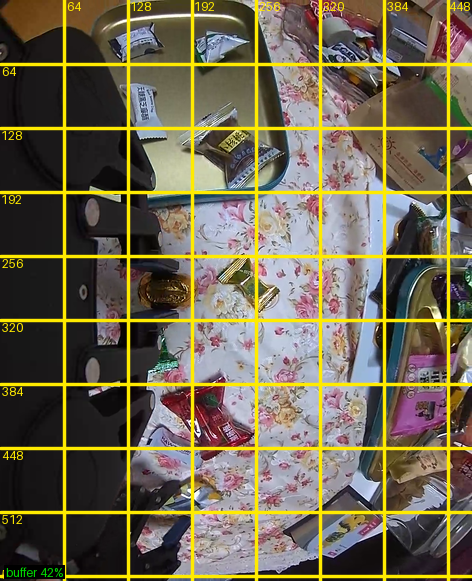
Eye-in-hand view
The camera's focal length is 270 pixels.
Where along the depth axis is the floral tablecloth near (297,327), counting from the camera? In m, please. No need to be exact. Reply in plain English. Approximately 0.27 metres.
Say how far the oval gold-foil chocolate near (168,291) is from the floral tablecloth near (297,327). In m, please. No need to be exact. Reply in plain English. That's roughly 0.17 metres.
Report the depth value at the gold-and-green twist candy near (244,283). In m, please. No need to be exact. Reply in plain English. About 0.24 metres from the camera.
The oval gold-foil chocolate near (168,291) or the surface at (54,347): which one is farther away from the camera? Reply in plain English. The oval gold-foil chocolate near (168,291) sits farther back.
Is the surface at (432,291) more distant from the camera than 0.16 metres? yes
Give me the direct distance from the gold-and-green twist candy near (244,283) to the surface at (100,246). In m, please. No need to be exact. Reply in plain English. Straight line: 0.14 metres.
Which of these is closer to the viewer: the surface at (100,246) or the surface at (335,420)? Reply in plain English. The surface at (100,246), by the look of it.
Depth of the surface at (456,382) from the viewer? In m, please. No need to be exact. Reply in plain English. Somewhere near 0.24 metres.
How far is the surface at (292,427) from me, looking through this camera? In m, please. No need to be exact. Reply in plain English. Depth: 0.27 metres.
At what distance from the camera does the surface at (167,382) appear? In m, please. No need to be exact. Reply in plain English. 0.25 metres, roughly.
